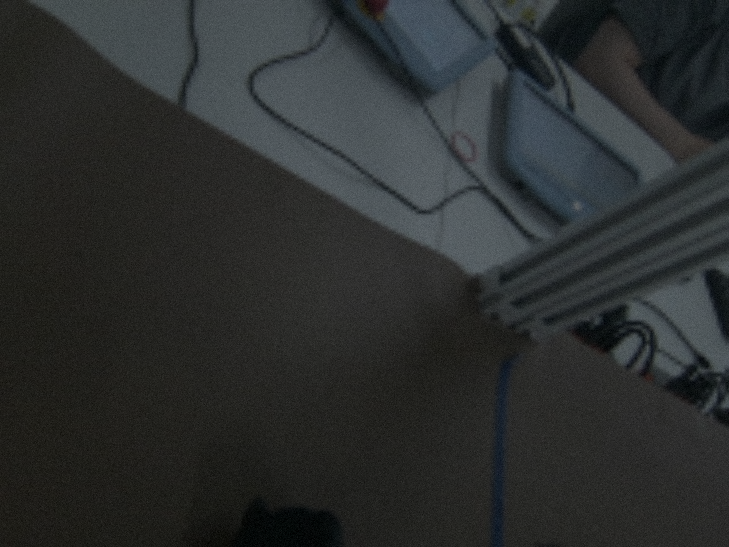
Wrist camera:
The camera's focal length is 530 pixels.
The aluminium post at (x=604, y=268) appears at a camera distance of 33.0 cm.
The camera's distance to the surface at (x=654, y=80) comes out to 115.0 cm.
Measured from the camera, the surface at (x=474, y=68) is 77.7 cm away.
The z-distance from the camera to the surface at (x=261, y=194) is 32.8 cm.
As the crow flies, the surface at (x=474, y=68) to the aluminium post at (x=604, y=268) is 53.9 cm.
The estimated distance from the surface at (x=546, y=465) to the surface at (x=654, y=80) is 108.0 cm.
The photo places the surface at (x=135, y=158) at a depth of 29.0 cm.
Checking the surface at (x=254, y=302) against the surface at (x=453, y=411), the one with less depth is the surface at (x=254, y=302).
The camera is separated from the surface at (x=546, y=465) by 37.5 cm.
